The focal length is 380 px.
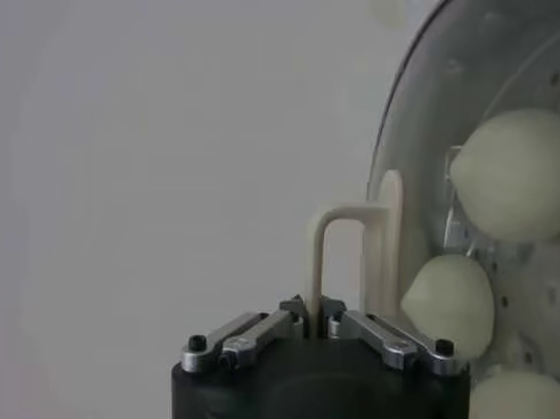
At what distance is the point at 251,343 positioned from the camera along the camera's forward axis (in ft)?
0.509

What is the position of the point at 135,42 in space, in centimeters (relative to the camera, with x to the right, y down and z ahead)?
(-19.3, -22.2, 50.6)

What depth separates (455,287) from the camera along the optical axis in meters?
0.235

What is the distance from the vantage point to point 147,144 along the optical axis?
19.93 inches

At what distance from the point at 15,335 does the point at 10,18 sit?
0.420 metres

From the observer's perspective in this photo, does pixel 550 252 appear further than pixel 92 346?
No

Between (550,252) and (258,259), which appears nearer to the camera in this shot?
(550,252)

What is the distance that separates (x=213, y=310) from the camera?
51.9 cm

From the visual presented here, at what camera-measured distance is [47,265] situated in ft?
1.680

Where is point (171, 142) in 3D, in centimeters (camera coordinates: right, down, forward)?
(-14.4, -8.9, 50.5)

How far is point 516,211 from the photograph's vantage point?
0.186m

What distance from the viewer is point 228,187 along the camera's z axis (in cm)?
51.0

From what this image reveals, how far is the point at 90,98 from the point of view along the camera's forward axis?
1.667ft

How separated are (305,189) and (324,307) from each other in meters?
0.313

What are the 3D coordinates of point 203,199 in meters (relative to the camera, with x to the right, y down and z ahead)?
(-0.102, -0.013, 0.510)

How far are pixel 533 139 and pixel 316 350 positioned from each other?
0.146 m

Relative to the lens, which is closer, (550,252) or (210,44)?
(550,252)

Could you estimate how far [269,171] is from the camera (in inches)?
20.02

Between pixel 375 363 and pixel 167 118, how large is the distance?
442 millimetres

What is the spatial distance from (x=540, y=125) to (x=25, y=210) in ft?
1.890

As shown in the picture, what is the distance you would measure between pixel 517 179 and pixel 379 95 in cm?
35.7
